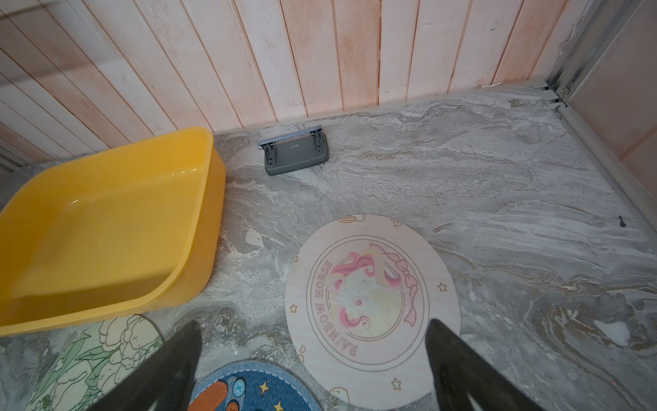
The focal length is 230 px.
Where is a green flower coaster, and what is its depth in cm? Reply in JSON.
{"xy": [99, 359], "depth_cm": 28.1}
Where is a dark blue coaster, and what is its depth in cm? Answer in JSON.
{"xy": [249, 388], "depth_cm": 23.0}
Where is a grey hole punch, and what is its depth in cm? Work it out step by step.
Position in the image: (295, 154)
Endpoints: (264, 160), (327, 142)
Size in pixels = √((327 - 264)² + (160 - 142)²) = 66 px
Physical size ≈ 10.5 cm
Distance = focal length · physical size / size in pixels = 230 · 10.5 / 66 = 36.6 cm
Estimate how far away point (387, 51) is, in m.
0.35
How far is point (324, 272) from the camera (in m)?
0.27
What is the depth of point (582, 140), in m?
0.30
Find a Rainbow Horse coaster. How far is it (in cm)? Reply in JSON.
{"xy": [374, 302], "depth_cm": 24.5}
